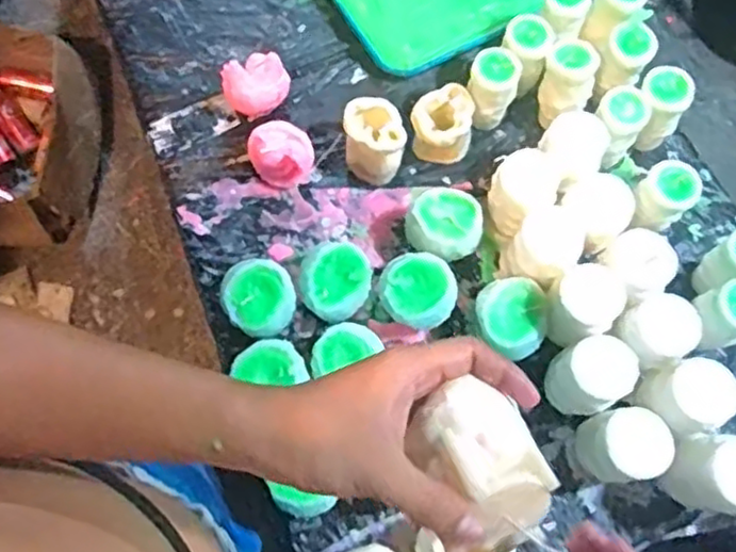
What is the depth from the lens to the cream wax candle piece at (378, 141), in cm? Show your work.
Edge pixels: (374, 97), (375, 186)
Physical size across the line of sight ~ 9.8 cm
Size in pixels = sqrt((375 - 374)**2 + (186 - 97)**2) = 89 px
Focal length ~ 710 px
Depth = focal length * physical size / size in pixels = 710 * 9.8 / 89 = 78.2 cm
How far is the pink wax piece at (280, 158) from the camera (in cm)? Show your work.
Edge pixels: (280, 120), (280, 188)
Physical size across the line of sight ~ 7.6 cm
Size in pixels = 188 - 120 = 68 px
Depth = focal length * physical size / size in pixels = 710 * 7.6 / 68 = 79.4 cm
